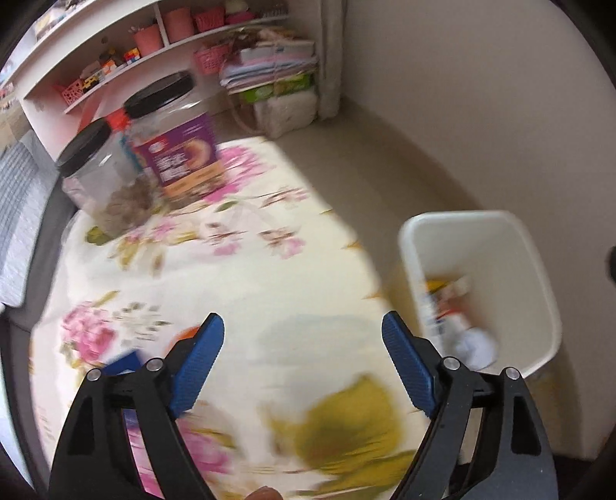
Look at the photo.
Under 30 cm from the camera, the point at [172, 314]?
yes
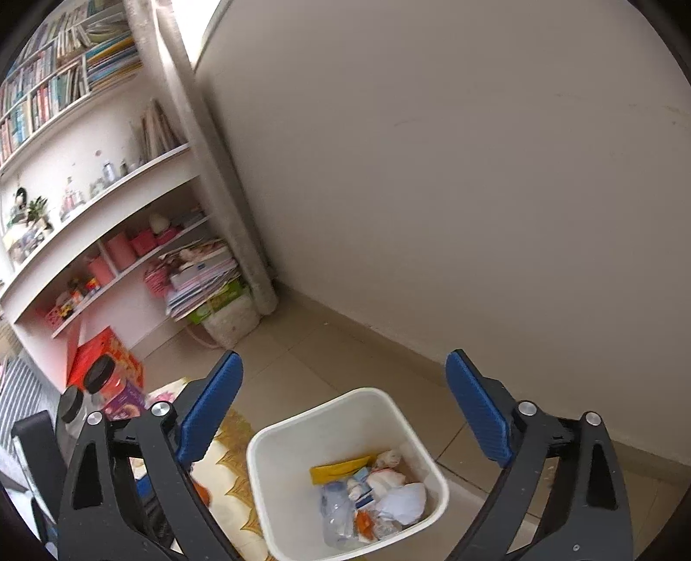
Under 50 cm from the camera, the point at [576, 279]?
yes
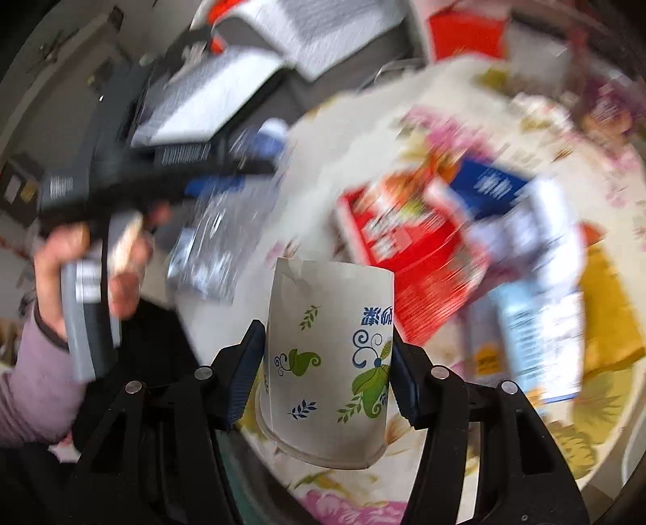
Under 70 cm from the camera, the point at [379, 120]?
yes
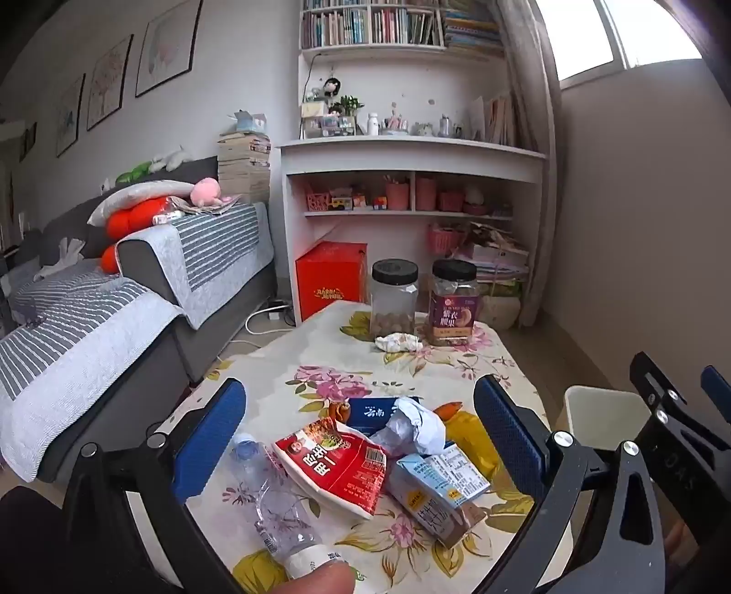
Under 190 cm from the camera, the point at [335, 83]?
yes
